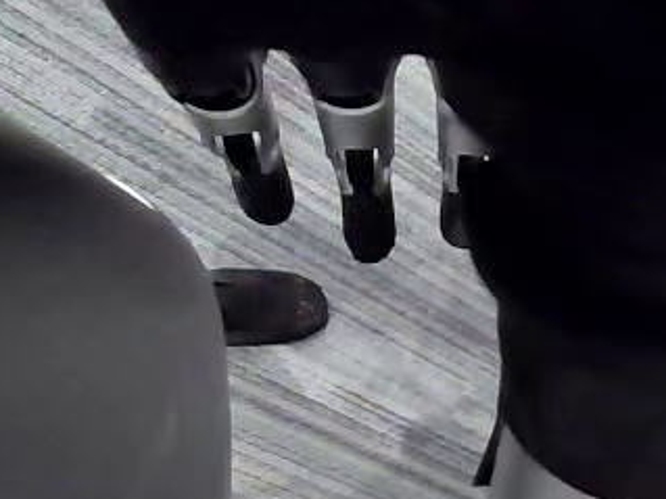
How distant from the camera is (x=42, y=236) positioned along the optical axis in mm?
124

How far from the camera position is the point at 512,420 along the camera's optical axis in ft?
0.275

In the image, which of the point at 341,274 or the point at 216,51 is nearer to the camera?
the point at 216,51

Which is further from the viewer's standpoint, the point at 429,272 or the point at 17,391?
the point at 429,272

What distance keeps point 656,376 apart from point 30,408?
9.9 cm

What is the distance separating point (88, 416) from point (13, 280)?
0.027m

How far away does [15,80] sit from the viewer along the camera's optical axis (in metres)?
0.583

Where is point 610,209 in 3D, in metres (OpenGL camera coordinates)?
(0.027, 0.004, -0.059)

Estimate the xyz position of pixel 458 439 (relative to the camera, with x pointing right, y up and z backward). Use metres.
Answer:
(0.132, -0.201, -0.639)

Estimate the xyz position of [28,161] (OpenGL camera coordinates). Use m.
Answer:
(-0.053, 0.015, -0.127)

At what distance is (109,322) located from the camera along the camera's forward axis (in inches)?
5.16

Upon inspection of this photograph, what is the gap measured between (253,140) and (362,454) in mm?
505

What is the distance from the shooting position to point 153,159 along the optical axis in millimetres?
598

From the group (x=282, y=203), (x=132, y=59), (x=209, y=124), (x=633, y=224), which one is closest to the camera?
(x=633, y=224)

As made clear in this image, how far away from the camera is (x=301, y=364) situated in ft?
2.008

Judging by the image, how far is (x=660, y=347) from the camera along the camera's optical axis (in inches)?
2.37

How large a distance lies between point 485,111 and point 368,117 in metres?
0.094

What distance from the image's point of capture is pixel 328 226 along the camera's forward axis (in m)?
0.623

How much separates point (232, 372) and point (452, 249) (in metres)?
0.247

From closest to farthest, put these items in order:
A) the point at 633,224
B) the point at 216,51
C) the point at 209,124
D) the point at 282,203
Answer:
the point at 633,224 → the point at 216,51 → the point at 209,124 → the point at 282,203

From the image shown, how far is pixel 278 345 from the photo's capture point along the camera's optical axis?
610 millimetres

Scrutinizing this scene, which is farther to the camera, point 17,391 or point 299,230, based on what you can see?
point 299,230

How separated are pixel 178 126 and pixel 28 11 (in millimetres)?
135
